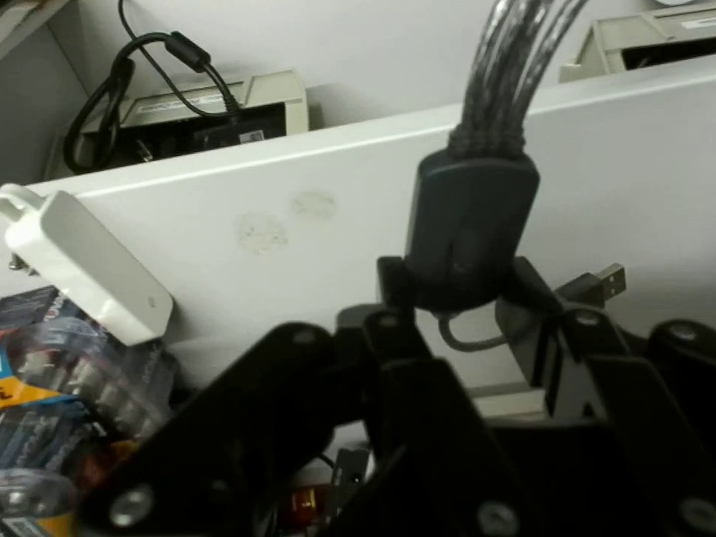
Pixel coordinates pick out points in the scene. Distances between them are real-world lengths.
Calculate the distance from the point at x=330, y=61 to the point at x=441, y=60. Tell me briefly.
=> Around 10.1 centimeters, point to point.
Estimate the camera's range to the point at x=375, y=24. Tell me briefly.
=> Estimated at 47.7 centimeters.
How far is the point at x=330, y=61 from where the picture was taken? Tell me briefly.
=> I'd estimate 50.5 centimeters.
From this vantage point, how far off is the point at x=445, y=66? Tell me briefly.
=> 50.2 centimeters from the camera.
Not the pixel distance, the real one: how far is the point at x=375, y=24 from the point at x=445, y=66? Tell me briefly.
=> I'd say 7.5 centimeters.
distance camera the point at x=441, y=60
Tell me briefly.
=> Somewhere near 49.9 centimeters.
